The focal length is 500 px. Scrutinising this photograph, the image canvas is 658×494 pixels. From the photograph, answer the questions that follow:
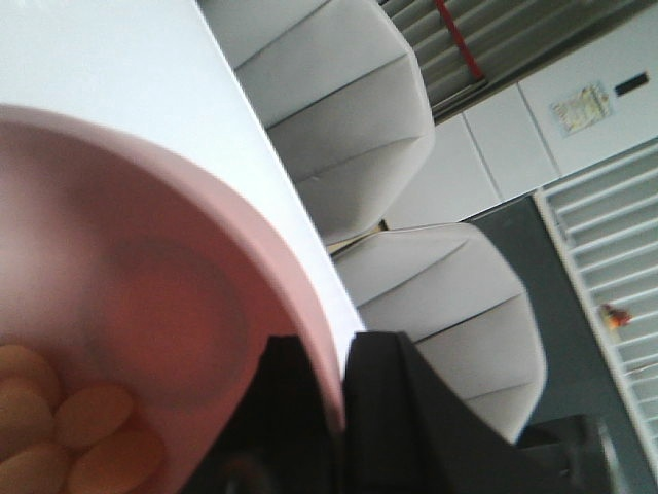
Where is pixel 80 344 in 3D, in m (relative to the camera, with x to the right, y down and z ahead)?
(-0.077, 0.034, 0.159)

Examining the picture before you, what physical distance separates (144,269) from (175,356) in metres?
0.029

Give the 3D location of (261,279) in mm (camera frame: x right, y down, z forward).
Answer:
(-17, 12, 134)

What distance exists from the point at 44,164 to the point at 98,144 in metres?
0.033

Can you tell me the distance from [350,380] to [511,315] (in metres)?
0.947

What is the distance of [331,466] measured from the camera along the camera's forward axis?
0.080 m

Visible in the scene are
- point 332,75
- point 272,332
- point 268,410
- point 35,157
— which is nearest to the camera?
point 268,410

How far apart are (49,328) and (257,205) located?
43.5cm

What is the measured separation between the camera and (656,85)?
2568 millimetres

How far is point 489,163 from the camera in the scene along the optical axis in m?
2.897

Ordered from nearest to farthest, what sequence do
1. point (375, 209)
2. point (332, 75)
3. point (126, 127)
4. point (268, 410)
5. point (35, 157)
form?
point (268, 410), point (35, 157), point (126, 127), point (375, 209), point (332, 75)

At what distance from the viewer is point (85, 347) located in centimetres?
16.0

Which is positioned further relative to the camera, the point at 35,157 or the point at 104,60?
the point at 104,60

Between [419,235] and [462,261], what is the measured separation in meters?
0.105

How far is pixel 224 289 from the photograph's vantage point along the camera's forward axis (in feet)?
0.482

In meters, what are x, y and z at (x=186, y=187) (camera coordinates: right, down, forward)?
(-0.026, -0.009, 0.095)

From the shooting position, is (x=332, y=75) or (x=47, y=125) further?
(x=332, y=75)

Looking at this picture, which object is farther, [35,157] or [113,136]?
[35,157]

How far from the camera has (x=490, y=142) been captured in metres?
2.879

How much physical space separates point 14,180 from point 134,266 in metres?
0.039

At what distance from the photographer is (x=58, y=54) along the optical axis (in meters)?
0.418

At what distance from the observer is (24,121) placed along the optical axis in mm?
101

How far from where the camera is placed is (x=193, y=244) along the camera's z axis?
14.2cm
